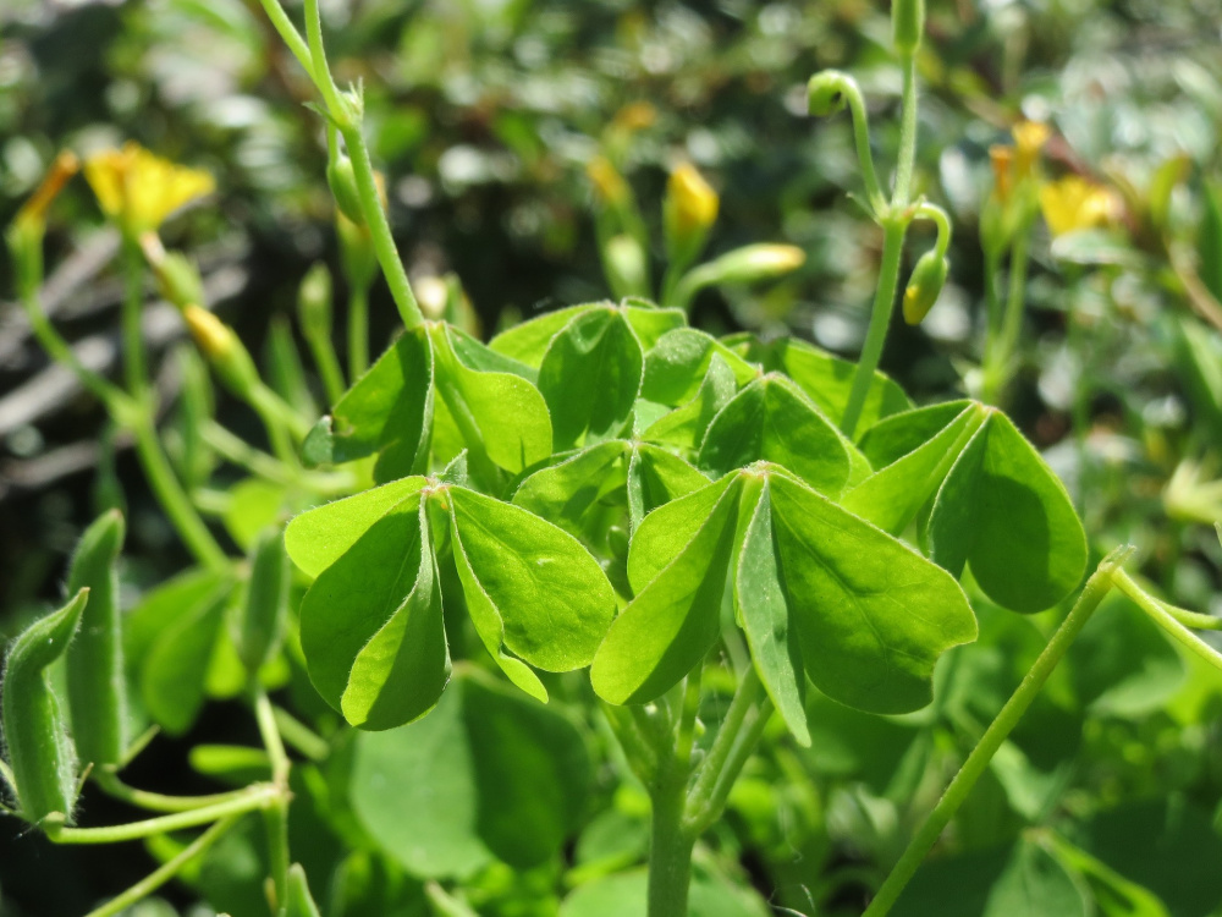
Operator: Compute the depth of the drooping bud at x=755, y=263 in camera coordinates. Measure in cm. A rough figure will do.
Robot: 13 centimetres
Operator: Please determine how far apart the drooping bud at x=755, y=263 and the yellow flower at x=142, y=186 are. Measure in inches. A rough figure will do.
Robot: 2 inches
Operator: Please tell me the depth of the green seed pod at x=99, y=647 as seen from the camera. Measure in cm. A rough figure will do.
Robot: 9 centimetres
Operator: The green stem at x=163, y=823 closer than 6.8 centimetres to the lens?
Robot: no
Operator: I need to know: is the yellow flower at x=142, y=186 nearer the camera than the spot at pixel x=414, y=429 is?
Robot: no
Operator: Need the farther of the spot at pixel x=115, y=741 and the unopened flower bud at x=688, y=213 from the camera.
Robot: the unopened flower bud at x=688, y=213
